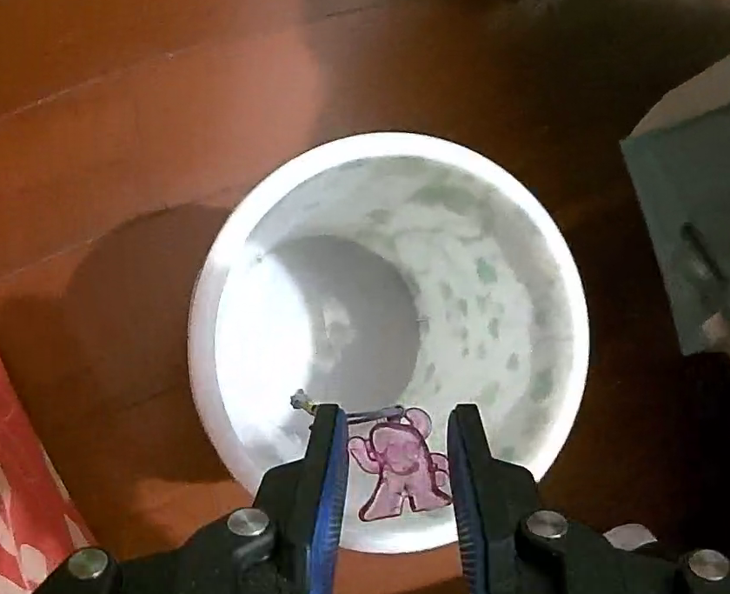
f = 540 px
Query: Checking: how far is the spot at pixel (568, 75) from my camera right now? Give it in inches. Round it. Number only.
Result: 19
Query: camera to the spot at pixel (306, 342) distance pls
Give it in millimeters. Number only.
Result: 384
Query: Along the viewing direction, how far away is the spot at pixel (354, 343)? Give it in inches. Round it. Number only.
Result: 15
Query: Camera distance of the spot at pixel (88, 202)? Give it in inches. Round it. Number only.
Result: 14
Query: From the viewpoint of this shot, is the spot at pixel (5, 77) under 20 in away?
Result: Yes.
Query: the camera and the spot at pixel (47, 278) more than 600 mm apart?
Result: No.
